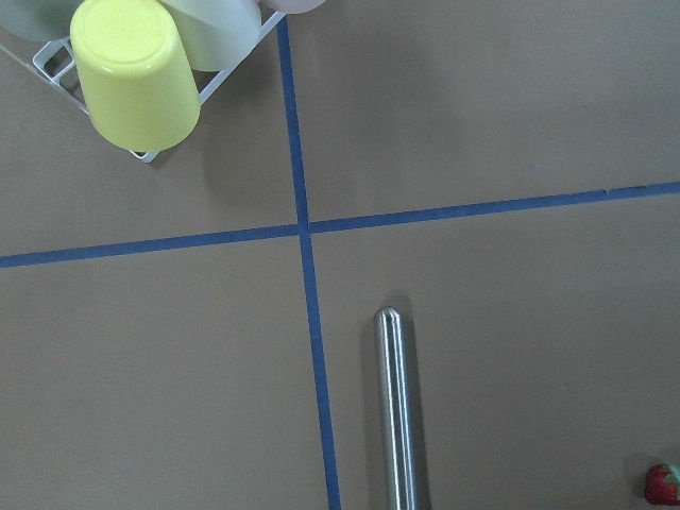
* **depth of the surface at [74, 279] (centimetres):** 42
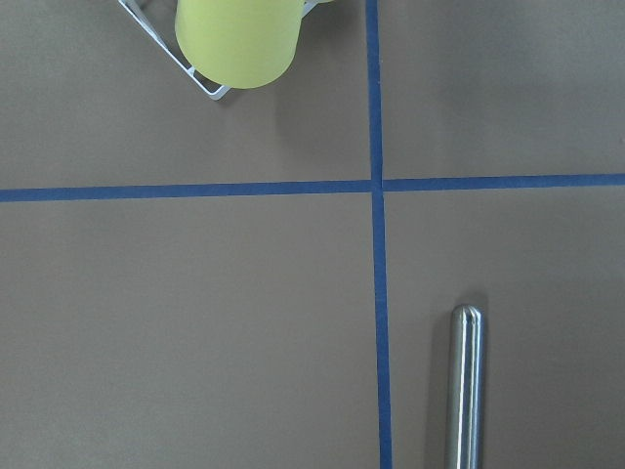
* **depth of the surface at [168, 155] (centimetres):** 36
